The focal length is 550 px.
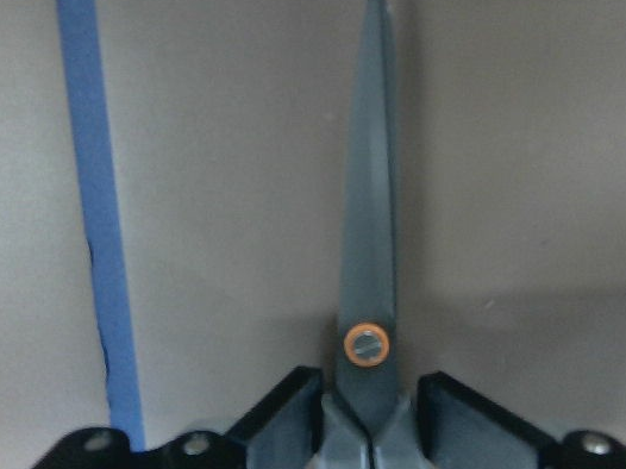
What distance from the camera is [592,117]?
0.420 ft

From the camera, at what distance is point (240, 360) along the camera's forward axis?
15.1cm

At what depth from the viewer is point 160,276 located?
149mm

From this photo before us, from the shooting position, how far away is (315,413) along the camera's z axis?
0.453 ft

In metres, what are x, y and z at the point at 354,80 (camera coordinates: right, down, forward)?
(0.010, -0.038, 0.134)

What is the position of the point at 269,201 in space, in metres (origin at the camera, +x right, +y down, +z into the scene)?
(-0.011, -0.008, 0.142)

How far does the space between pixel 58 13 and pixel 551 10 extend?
12.0cm

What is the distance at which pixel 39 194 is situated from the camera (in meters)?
0.15

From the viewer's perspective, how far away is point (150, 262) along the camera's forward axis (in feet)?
0.49

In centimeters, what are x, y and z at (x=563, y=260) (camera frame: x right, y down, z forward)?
(6.2, 0.6, 13.5)

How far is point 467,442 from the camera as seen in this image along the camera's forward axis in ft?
0.40

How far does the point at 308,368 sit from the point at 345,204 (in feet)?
0.14

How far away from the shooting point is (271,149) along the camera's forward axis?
0.14 metres

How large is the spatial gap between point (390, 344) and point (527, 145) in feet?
0.19

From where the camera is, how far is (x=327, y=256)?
0.469ft

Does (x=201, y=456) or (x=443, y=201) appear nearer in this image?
(x=201, y=456)

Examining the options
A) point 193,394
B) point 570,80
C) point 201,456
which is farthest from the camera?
point 193,394

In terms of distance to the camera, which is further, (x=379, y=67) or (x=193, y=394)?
(x=193, y=394)

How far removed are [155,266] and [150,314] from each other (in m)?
0.01

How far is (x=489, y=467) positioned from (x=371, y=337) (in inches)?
1.54

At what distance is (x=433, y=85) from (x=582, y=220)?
0.161 ft

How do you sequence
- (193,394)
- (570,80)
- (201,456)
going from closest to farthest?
(201,456) < (570,80) < (193,394)
